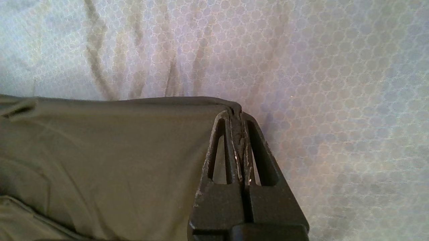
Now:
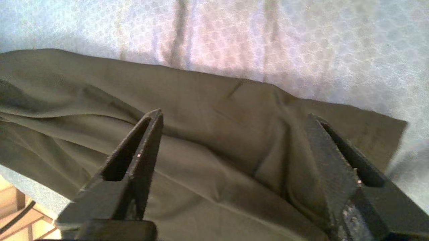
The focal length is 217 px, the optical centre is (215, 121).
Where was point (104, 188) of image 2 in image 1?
on the gripper
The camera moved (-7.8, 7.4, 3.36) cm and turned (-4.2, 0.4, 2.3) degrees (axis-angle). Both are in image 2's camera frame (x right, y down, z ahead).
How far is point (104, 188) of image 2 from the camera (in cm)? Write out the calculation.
In image 1: it moves with the camera, so can't triangulate
Depth ≈ 6.8 cm
